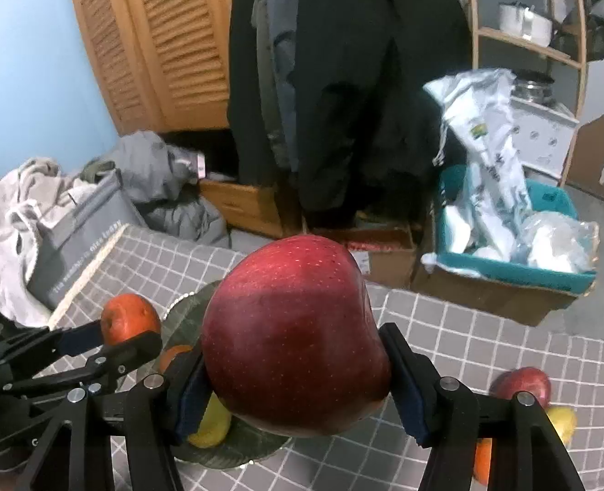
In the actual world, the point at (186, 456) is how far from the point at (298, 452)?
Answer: About 4.7 in
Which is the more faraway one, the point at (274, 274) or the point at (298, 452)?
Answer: The point at (298, 452)
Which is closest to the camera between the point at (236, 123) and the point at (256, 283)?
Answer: The point at (256, 283)
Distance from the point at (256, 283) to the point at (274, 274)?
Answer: About 0.2 in
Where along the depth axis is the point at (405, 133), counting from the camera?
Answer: About 19.6 in
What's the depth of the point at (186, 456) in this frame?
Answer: About 8.3 in
